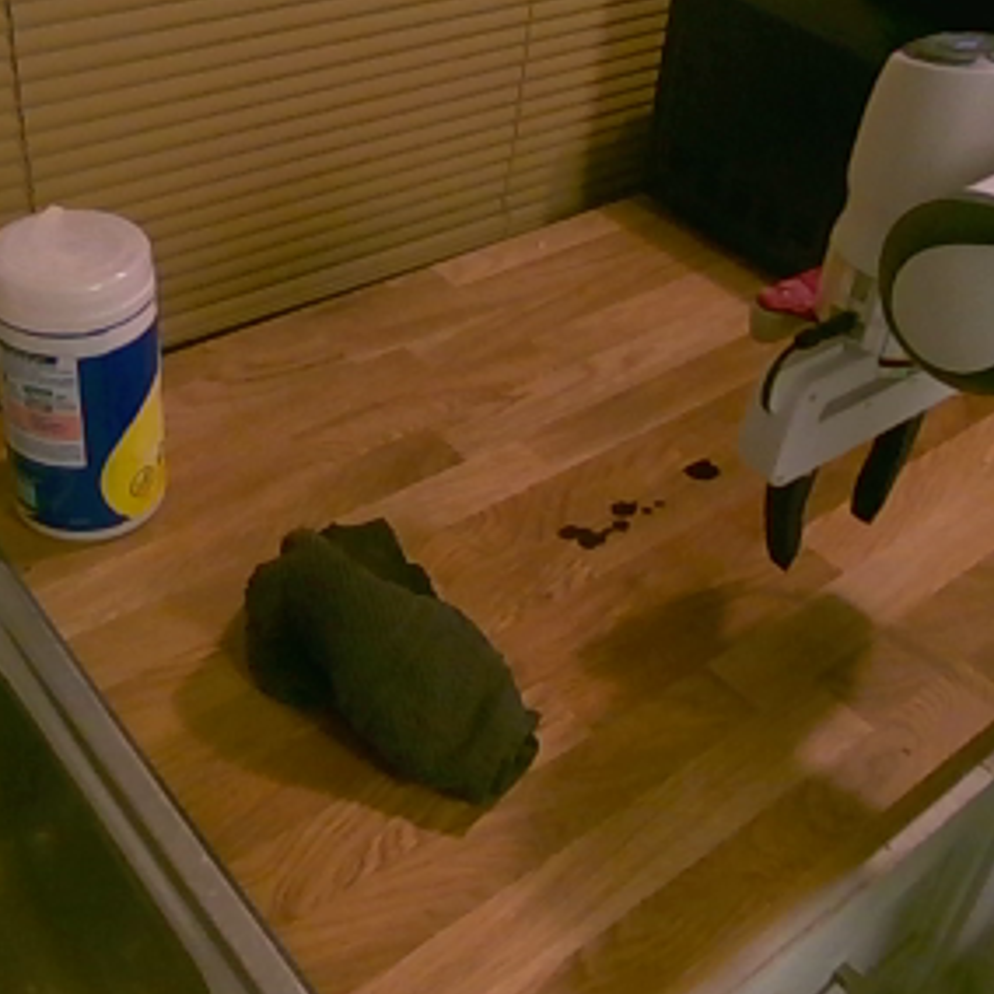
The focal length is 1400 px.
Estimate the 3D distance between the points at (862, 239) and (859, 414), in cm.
11.5
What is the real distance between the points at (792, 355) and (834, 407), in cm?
5.7
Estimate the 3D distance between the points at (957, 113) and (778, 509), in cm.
27.9
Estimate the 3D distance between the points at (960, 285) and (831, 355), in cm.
16.4
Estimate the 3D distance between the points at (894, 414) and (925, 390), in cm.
2.9
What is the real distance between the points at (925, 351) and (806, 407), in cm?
12.9
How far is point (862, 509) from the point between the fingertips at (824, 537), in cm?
4.0
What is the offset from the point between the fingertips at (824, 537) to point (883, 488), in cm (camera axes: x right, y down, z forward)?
3.9, -3.3, -0.1
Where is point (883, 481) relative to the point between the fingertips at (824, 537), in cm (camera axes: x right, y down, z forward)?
3.9, -3.8, -0.3
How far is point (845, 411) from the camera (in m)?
0.820
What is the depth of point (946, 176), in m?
0.733
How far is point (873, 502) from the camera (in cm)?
93.9
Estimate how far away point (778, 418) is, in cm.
79.3
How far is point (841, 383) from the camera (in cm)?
79.9
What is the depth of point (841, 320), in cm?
80.1
